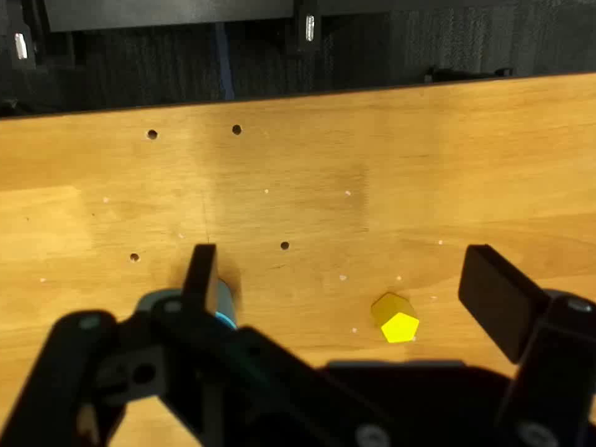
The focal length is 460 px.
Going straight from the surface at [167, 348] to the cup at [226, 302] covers thirty-eight centimetres.
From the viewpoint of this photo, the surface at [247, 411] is nine centimetres away.
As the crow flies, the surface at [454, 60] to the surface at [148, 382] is one hundred thirty-seven centimetres.
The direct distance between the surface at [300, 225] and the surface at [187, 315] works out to thirty-eight centimetres.
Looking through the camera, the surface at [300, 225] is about forty-nine centimetres away.
